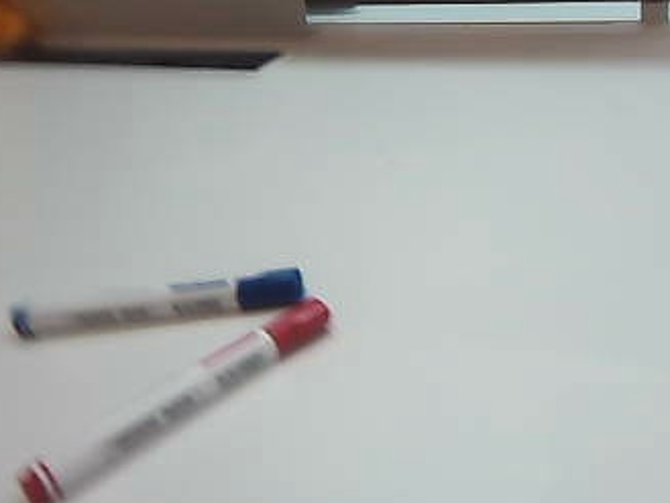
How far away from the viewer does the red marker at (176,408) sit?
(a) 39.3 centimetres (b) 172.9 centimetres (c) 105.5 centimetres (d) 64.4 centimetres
(a)

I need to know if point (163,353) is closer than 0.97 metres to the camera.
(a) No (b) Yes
(b)

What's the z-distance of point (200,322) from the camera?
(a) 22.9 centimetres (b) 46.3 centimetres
(b)

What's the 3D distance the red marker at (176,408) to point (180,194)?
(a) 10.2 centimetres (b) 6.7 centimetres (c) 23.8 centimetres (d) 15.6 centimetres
(c)

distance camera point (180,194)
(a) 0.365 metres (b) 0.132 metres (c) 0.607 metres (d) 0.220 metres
(c)

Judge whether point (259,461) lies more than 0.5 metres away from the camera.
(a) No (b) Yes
(a)

